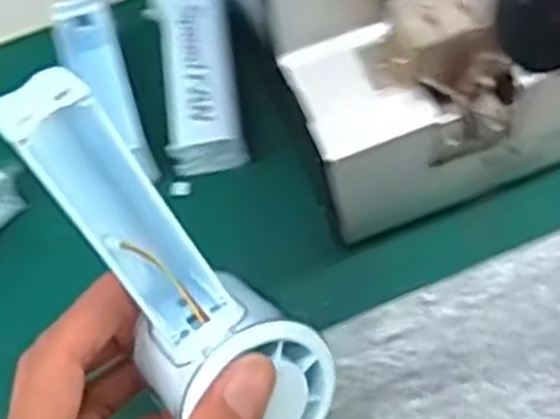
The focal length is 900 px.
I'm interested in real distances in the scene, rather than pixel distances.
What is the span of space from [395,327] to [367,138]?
89 millimetres

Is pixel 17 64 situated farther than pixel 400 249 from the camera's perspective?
Yes

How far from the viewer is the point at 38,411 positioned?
11.66 inches

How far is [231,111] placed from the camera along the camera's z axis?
1.435ft

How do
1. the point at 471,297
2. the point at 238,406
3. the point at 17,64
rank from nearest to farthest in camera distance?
the point at 238,406 → the point at 471,297 → the point at 17,64

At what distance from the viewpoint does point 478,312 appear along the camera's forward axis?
38.7 centimetres

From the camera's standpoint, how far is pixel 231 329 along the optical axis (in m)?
0.305

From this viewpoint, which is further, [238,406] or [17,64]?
[17,64]

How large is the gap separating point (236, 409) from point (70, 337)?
62mm

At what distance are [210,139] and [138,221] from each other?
124 millimetres

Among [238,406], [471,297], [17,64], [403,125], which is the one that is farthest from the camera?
[17,64]

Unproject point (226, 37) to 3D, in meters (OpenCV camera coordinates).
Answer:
(-0.026, -0.086, 0.456)

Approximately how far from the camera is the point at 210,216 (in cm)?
45.2

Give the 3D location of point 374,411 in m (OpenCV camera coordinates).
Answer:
(0.039, 0.084, 0.374)

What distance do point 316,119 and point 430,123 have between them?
0.149 ft

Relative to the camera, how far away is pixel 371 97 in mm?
360

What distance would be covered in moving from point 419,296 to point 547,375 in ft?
0.211

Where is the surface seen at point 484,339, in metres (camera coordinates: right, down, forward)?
(0.088, 0.056, 0.381)

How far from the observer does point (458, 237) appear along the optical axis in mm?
448

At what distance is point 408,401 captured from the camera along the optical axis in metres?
0.374

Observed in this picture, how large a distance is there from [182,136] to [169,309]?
0.432 ft

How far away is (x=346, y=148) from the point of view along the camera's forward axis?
351 millimetres

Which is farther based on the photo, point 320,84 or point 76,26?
point 76,26
